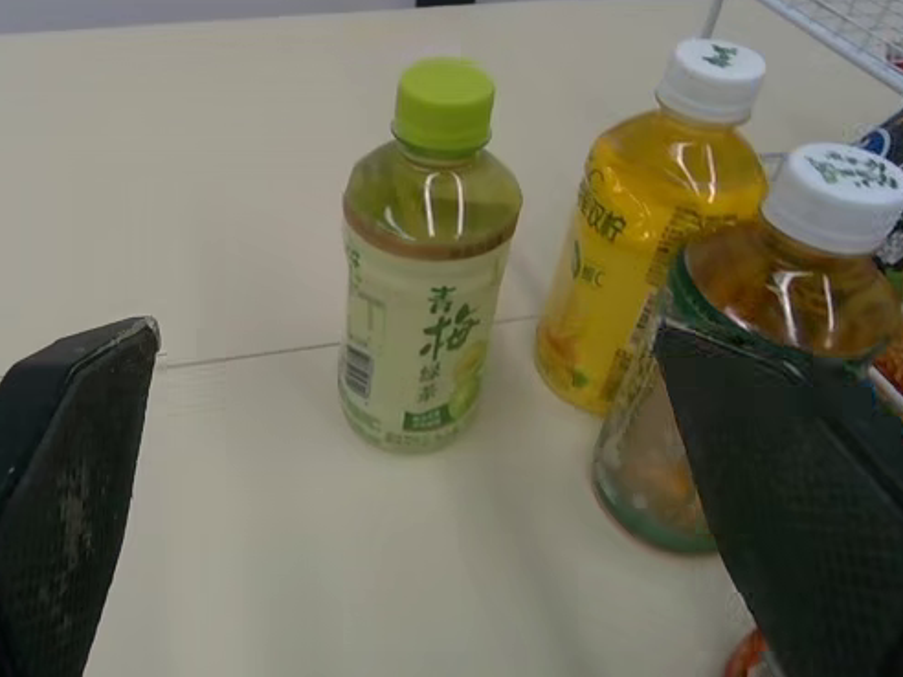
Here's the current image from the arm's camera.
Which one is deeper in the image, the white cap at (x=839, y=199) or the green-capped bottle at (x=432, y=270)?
the green-capped bottle
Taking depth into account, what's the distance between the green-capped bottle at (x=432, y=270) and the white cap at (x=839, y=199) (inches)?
approximately 4.4 in
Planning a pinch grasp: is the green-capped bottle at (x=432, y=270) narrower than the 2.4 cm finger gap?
nope
